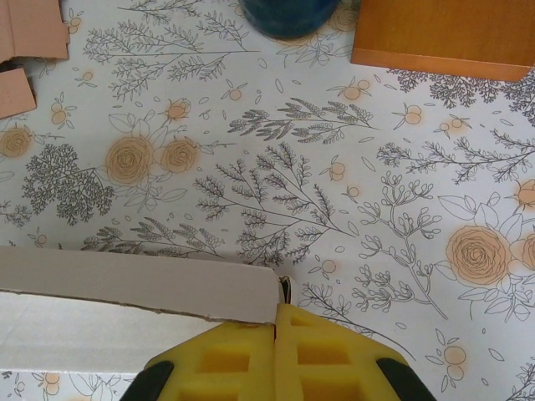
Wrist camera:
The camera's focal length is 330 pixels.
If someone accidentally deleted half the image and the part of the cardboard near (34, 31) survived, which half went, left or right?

right

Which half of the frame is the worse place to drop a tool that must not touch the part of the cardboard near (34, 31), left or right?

left

